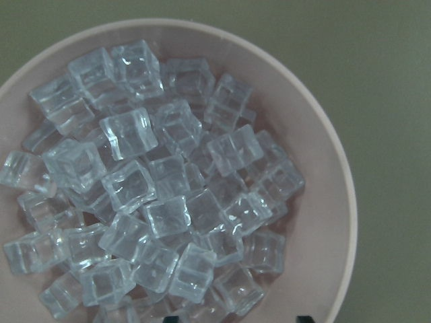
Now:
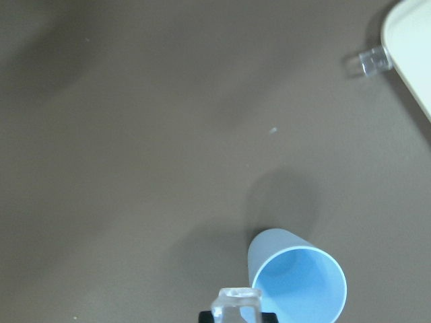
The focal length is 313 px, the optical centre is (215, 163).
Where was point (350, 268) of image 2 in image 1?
out of view
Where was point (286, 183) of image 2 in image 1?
out of view
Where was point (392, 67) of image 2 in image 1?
out of view
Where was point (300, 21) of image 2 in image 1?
out of view
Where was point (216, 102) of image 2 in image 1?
out of view
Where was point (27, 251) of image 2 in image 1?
out of view
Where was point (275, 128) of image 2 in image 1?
out of view
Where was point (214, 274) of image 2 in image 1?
out of view
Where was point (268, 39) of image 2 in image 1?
out of view
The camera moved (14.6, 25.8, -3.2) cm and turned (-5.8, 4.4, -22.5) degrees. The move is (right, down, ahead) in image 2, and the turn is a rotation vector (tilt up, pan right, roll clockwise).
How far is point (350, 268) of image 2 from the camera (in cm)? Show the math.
Match in image 1: out of view, so can't triangulate
Depth ≈ 33.2 cm
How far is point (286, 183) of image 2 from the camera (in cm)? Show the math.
Match in image 1: out of view, so can't triangulate
Depth ≈ 31.9 cm
